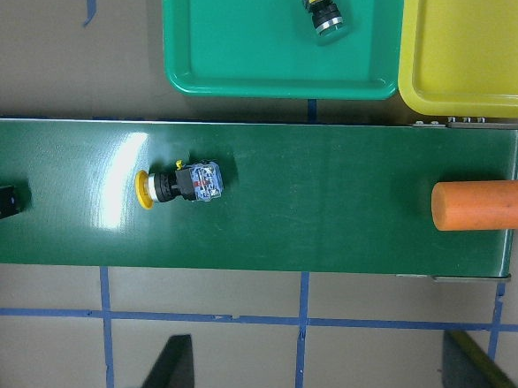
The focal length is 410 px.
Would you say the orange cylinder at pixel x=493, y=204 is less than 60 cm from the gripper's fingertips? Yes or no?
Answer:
yes
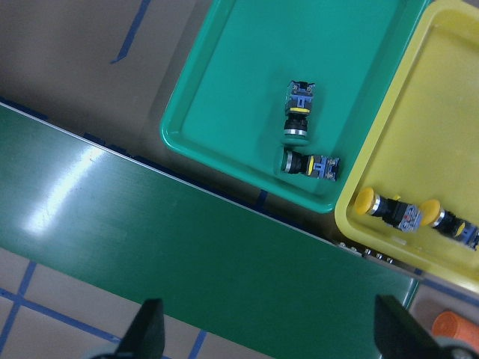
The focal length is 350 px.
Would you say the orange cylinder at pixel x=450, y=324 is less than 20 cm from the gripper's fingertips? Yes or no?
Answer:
no
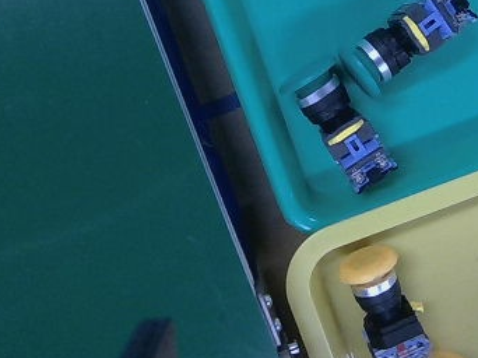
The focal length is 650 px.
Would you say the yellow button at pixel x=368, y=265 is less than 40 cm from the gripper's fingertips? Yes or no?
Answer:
yes
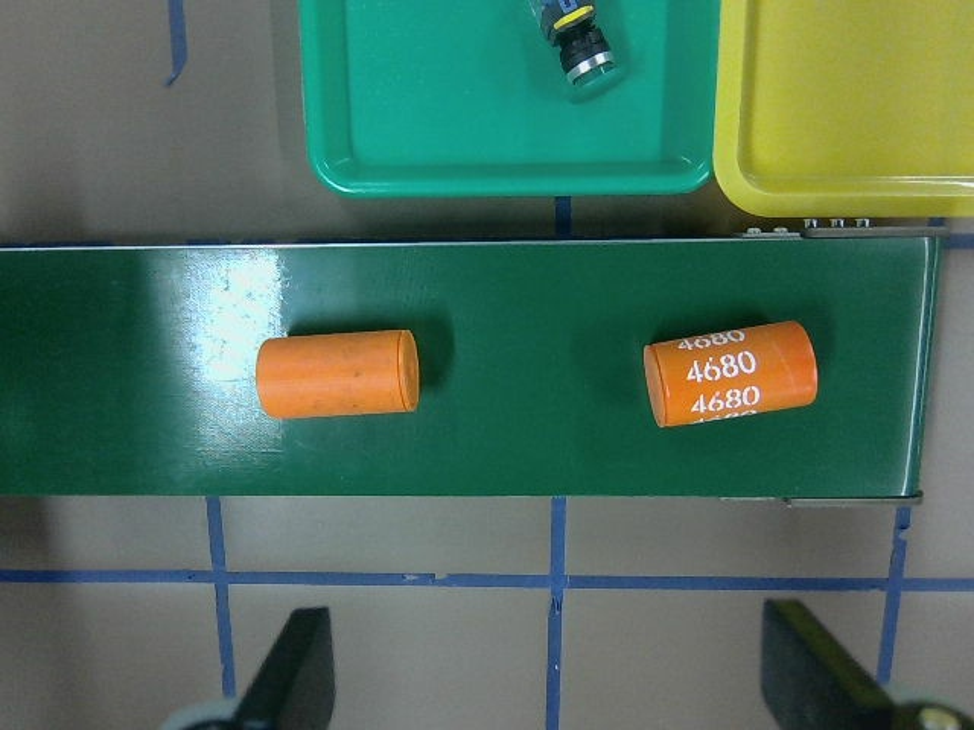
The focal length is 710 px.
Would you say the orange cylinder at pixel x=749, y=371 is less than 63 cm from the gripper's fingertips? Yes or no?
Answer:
yes
